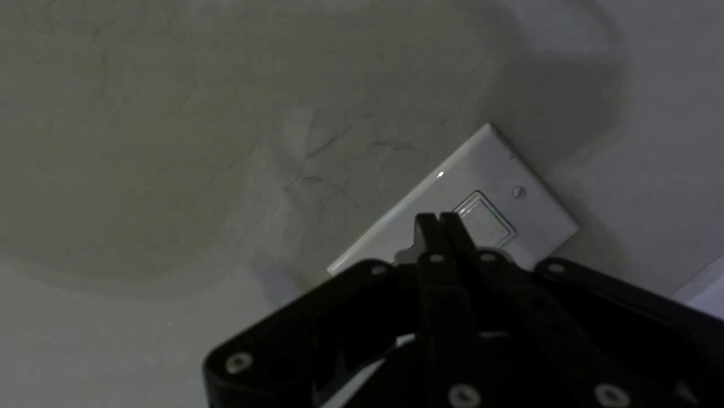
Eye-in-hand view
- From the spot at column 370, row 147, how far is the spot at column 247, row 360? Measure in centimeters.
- 16.2 centimeters
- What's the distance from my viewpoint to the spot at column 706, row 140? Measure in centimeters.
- 22.3 centimeters
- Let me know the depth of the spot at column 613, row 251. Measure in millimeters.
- 235 millimeters
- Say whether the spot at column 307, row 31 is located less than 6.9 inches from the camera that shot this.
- No
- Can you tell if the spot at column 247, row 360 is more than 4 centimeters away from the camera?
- Yes
